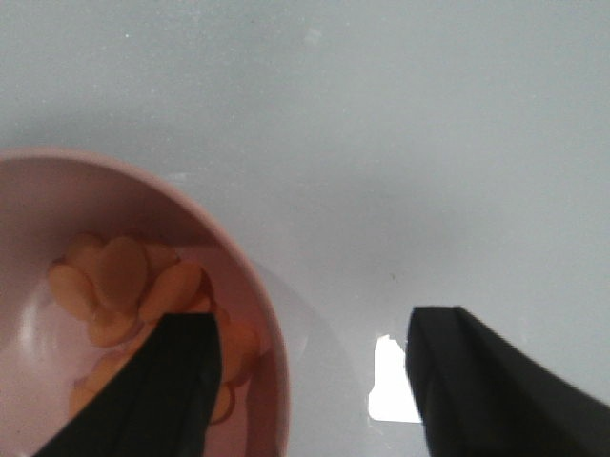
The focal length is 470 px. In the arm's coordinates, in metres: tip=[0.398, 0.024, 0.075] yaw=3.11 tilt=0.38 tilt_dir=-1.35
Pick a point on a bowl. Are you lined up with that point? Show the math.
Bowl: at (60, 192)
Spot straight below the gripper: (329, 301)
Offset right in the image ≈ -0.079 m
Offset up in the image ≈ 0.042 m
Image right, in the arm's axes = (cos(yaw), sin(yaw)) = (cos(3.11), sin(3.11)) = (-1.000, 0.032)
Image up, in the arm's axes = (-sin(yaw), cos(yaw)) = (-0.032, -1.000)
Move = offset right · image right + offset up · image up = -0.079 · (-1.000, 0.032) + 0.042 · (-0.032, -1.000) = (0.078, -0.045) m
Goal = tip + move = (0.398, 0.024) + (0.078, -0.045) = (0.476, -0.021) m
Distance to move = √(0.078² + (-0.045)²) = 0.090 m
Lined up (within 0.02 m)? 0.090 ≥ 0.02, so no
